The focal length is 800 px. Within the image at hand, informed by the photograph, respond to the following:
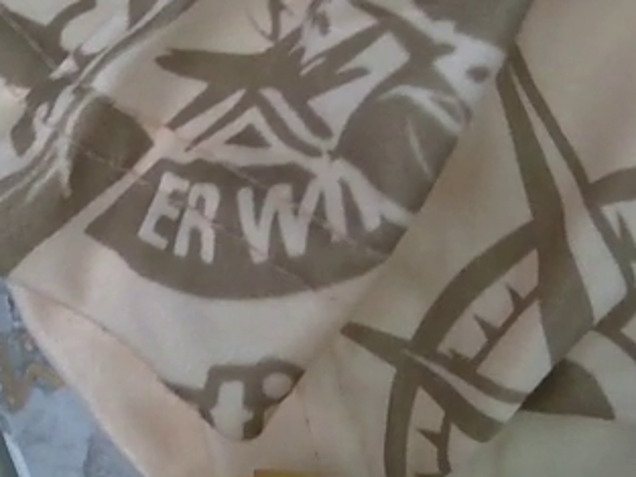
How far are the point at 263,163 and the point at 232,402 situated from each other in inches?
1.07

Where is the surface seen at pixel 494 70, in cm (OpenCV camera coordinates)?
(1.8, -1.8, 8.5)

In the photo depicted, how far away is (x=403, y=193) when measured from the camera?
85 millimetres

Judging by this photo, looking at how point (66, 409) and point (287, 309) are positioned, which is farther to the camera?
point (66, 409)

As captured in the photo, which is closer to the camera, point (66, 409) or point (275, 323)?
point (275, 323)

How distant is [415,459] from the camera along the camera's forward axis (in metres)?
0.101

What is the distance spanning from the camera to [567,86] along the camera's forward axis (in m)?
0.096

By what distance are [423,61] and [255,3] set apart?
0.85 inches

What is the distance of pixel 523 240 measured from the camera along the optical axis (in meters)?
0.098

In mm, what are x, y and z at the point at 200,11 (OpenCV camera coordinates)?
(-14, -27, 91)

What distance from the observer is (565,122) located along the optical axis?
0.316 feet

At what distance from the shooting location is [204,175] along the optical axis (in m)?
0.090

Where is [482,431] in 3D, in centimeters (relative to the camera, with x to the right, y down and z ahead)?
(2.0, 2.3, 9.9)

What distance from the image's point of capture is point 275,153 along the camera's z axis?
3.47 inches

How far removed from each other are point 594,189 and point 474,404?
0.096ft

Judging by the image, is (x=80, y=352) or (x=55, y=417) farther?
(x=55, y=417)

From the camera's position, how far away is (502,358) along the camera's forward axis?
9.8 centimetres

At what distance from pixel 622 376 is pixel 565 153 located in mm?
28

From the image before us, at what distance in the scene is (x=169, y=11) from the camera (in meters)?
0.091

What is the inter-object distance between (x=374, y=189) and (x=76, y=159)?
35mm
